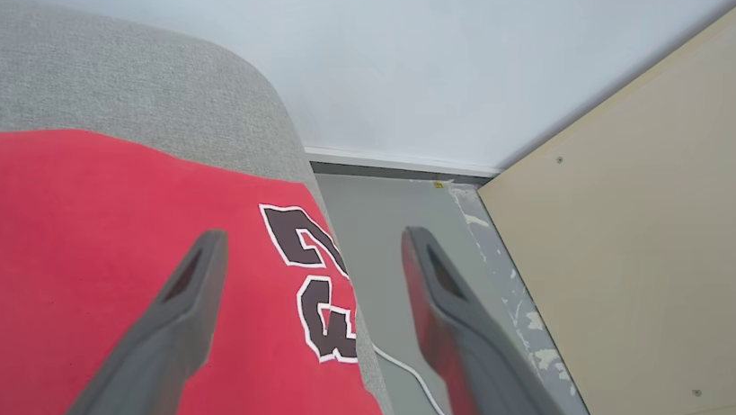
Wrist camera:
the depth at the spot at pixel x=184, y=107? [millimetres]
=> 292 mm
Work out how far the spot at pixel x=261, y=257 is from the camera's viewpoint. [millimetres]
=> 210 mm
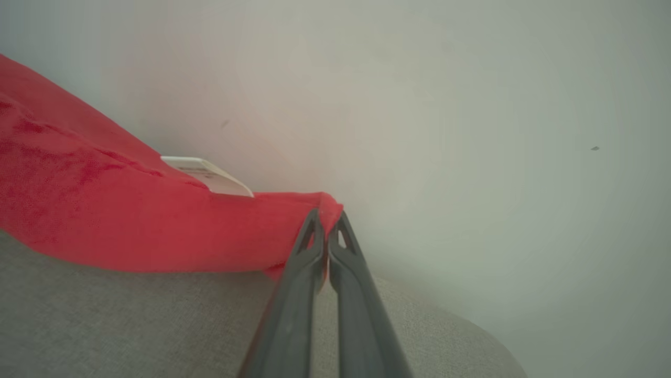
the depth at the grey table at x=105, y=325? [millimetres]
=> 132 mm
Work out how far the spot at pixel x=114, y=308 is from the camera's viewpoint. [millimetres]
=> 139 mm
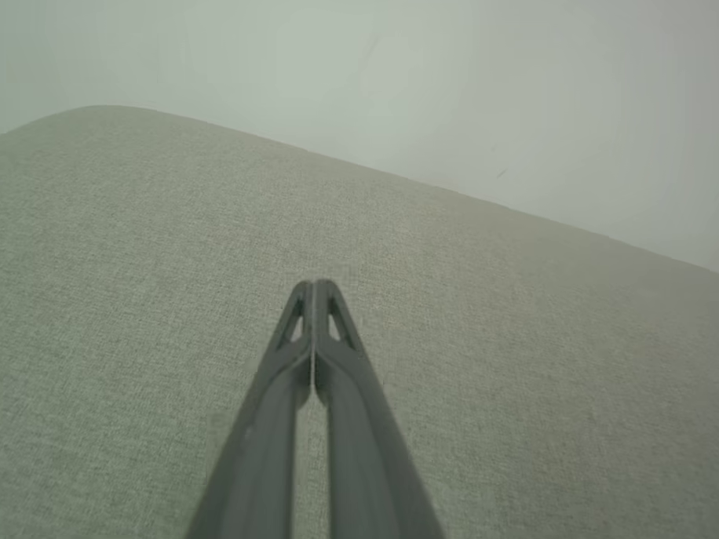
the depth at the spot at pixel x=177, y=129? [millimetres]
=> 401 mm
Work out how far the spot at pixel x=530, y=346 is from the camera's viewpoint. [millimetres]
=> 263 mm
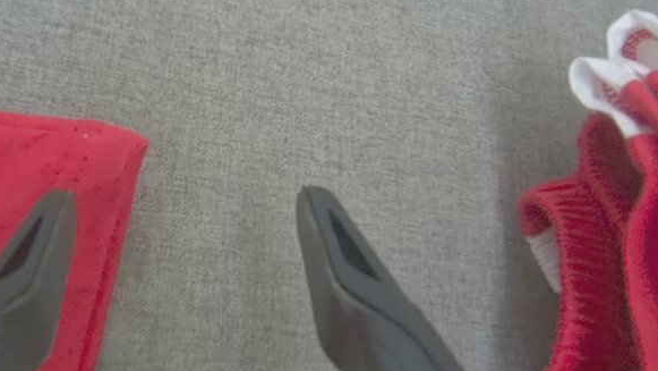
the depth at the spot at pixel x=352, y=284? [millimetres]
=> 87 mm
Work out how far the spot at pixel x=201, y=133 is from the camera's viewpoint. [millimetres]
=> 144 mm
